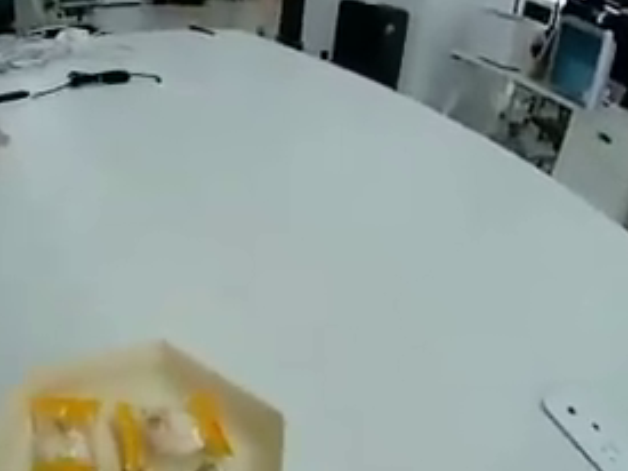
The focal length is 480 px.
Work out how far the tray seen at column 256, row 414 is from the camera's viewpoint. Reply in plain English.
The tray seen at column 256, row 414 lies at roughly 1.0 feet from the camera.
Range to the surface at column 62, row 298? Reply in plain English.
Along the camera's viewing axis, the surface at column 62, row 298 is 1.3 feet out.
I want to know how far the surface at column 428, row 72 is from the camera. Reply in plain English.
The range from the camera to the surface at column 428, row 72 is 9.0 feet.
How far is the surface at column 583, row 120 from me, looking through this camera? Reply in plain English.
From where the picture was taken, the surface at column 583, row 120 is about 6.5 feet away.
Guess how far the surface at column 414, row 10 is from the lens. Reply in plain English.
From where the picture was taken, the surface at column 414, row 10 is about 8.4 feet away.
